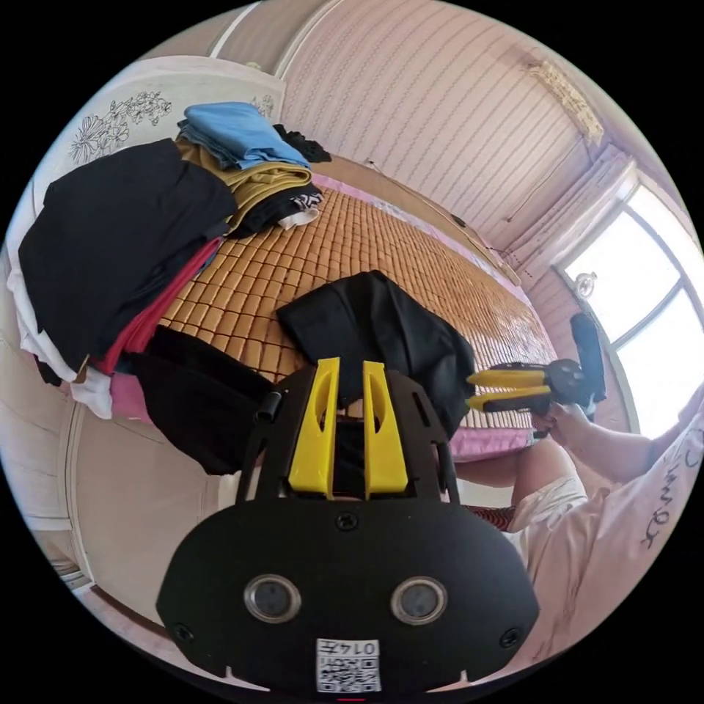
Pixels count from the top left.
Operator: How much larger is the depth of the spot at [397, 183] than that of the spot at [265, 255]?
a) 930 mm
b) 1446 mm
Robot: a
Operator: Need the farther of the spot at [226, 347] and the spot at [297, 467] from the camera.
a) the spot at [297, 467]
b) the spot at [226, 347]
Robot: b
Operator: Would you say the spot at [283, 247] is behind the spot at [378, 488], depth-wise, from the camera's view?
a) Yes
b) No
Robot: a
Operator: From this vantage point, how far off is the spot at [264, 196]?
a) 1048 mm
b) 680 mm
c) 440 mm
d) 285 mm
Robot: d
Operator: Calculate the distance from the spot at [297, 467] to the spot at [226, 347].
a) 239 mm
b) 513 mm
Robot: a
